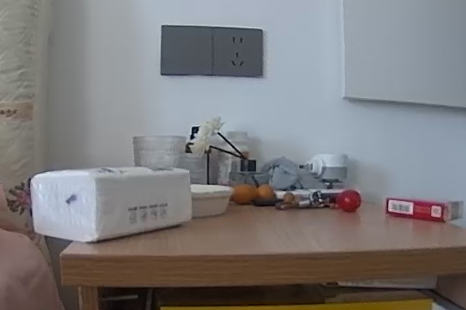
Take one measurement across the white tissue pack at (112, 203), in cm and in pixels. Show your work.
Physical size: about 15.4 cm
Edges: (32, 208), (191, 199)
Apparent size = sqrt((191 - 32)^2 + (208 - 199)^2) = 159 px
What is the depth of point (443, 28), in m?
0.824
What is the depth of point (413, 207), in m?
0.553
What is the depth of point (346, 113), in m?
0.838
